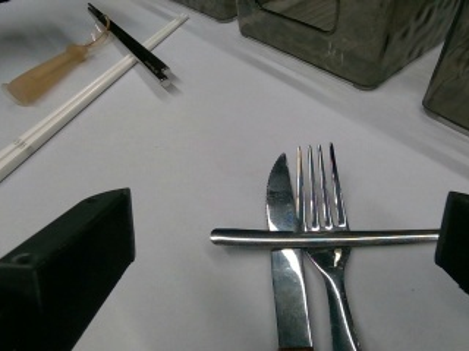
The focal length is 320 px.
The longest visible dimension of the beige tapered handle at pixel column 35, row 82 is 3.2 in.
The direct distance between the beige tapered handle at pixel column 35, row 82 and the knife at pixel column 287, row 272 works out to 10.4 in.
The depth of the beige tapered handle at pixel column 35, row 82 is 10.5 in.
